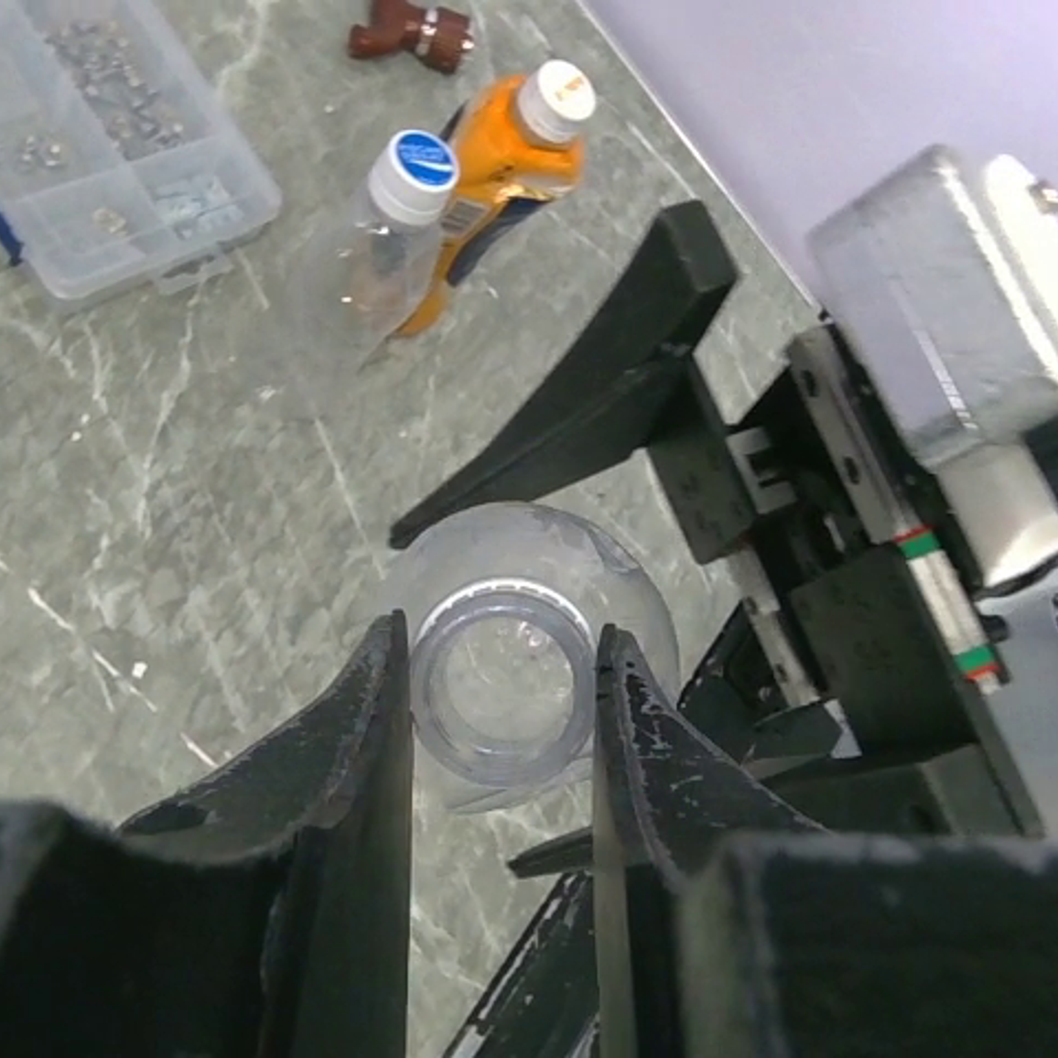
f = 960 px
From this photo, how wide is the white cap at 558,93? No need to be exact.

The white cap at 558,93 is approximately 3 cm in width.

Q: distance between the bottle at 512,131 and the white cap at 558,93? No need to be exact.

Measured point to point, the bottle at 512,131 and the white cap at 558,93 are 3 cm apart.

